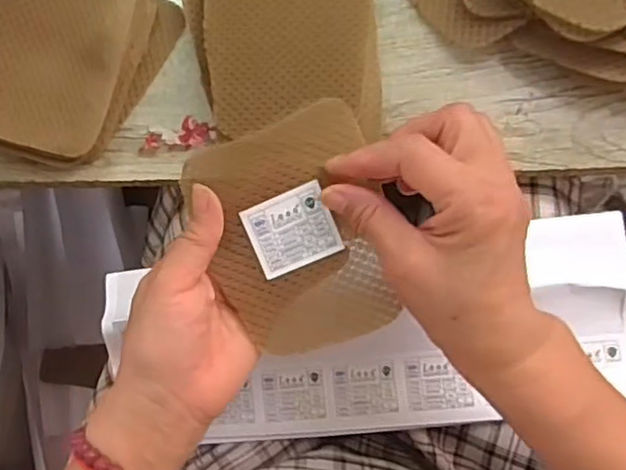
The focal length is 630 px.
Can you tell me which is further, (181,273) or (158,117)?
(158,117)

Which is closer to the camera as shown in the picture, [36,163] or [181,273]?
[181,273]

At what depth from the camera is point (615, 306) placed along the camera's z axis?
0.418 m

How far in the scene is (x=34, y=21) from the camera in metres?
0.389

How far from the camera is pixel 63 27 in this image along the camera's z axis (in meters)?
0.394

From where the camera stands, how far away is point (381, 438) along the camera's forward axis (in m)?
0.430

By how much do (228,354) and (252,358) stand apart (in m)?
0.017

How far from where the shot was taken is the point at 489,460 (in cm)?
40.6

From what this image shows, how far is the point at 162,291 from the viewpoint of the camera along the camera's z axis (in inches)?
12.14

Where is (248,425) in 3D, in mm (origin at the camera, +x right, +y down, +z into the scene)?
(-43, 122, 396)

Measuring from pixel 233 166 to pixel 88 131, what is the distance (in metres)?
0.123

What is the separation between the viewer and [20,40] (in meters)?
0.386

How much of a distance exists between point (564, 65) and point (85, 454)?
35.4cm

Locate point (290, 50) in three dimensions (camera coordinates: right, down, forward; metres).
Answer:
(-0.018, -0.113, 0.404)

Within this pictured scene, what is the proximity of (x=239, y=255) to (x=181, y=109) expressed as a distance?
13.5 cm

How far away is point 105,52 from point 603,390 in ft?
1.105

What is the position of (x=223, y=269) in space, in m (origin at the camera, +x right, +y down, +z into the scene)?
(-0.051, 0.019, 0.341)

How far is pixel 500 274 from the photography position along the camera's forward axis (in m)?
0.302

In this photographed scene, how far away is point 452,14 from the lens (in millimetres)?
428

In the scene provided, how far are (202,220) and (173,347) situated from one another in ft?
0.219
